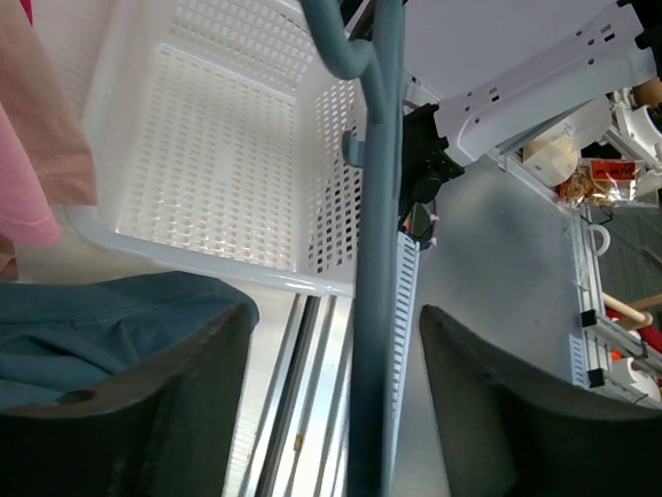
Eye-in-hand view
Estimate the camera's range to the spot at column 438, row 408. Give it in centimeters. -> Roughly 12.6 centimeters from the viewpoint.
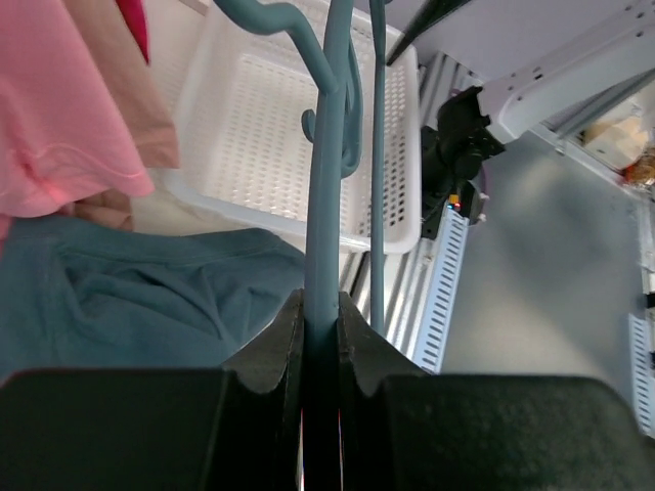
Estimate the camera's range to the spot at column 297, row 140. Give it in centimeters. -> Roughly 54.3 centimeters from the viewpoint.
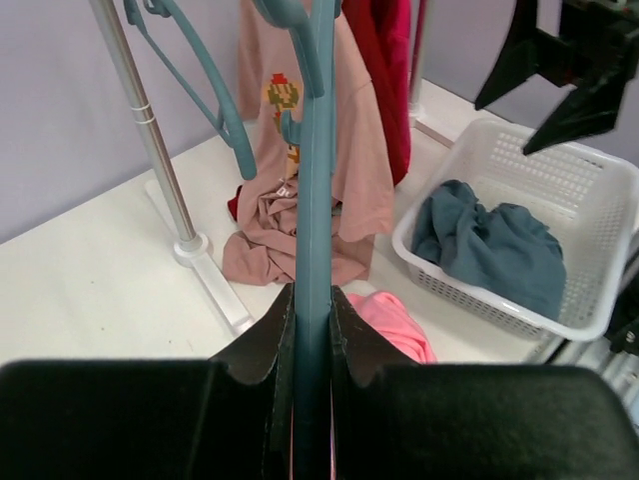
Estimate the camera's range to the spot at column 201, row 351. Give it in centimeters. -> Roughly 53.9 centimeters from the viewpoint.
